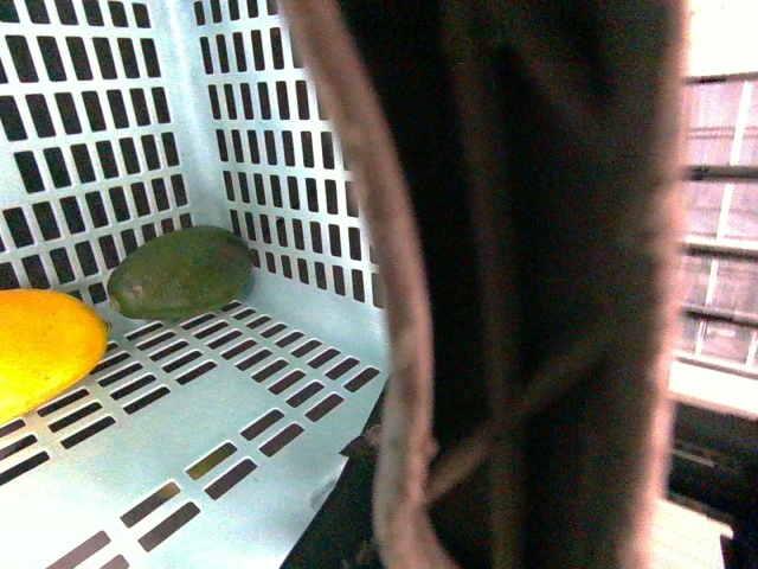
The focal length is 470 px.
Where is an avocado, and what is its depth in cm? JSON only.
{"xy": [191, 272], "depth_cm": 29.2}
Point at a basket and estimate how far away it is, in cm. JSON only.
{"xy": [156, 117], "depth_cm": 29.4}
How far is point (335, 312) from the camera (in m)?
0.294
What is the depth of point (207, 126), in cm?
29.7
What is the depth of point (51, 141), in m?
0.255
